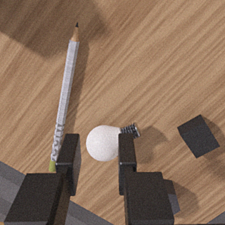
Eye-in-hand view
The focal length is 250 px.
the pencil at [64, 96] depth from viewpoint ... 20.4cm
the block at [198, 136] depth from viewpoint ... 21.3cm
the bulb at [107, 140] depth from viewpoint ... 20.0cm
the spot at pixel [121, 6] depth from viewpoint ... 17.8cm
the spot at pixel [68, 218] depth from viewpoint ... 28.4cm
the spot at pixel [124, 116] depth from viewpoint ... 22.0cm
